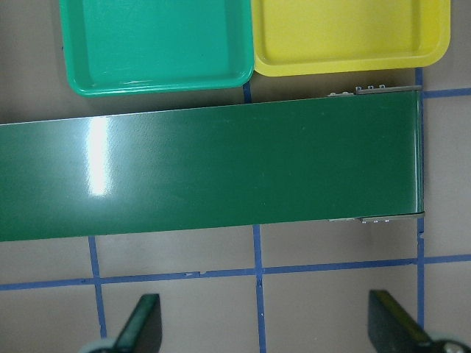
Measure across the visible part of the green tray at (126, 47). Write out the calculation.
Real size ~ 25.1 cm
Edge pixels: (64, 48), (252, 48)
Size in pixels = 252 - 64 = 188 px
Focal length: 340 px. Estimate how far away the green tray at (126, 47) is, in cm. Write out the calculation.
Distance = focal length * real size / size in pixels = 340 * 25.1 / 188 = 45.4 cm
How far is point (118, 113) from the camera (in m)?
0.486
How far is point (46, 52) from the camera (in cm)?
47.7
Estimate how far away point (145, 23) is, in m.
0.466
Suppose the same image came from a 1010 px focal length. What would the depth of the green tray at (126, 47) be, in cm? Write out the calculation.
Distance = focal length * real size / size in pixels = 1010 * 25.1 / 188 = 134.8 cm
